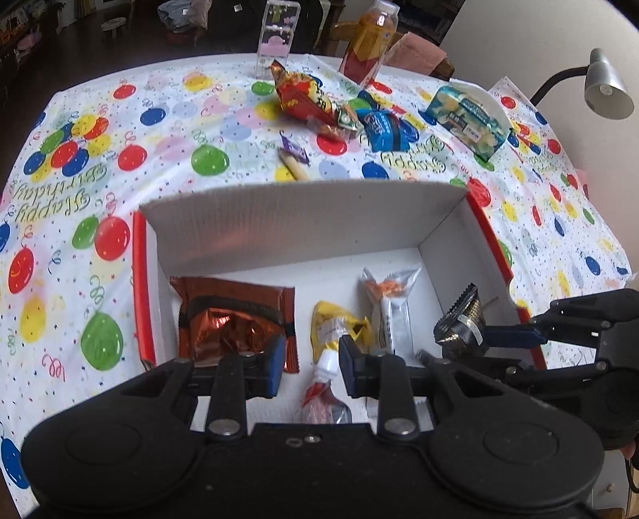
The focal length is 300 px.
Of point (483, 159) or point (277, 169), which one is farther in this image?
point (483, 159)

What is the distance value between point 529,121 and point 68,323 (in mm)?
1038

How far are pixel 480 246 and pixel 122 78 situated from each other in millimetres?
601

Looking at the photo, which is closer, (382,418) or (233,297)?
(382,418)

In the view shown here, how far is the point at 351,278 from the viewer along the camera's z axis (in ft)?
0.977

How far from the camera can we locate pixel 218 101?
0.375 m

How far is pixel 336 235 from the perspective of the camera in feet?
0.871

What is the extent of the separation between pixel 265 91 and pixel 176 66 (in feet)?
0.625

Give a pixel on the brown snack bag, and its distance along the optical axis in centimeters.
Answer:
[235,315], 20.3 centimeters

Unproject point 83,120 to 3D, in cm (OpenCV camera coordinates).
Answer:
(-35.0, -22.9, 30.5)

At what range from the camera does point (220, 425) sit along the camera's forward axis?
60mm

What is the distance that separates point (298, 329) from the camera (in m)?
0.262

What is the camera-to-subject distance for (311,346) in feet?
0.846

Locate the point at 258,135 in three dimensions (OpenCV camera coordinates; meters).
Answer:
(-0.073, -0.180, 0.359)

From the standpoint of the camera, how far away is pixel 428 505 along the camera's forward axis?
3.8 centimetres

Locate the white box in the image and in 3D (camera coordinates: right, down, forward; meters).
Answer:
(302, 211), at (-0.008, -0.045, 0.220)

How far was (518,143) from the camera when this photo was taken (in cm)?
58.0

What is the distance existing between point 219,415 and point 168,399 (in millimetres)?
17

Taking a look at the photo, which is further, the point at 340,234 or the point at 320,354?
the point at 340,234
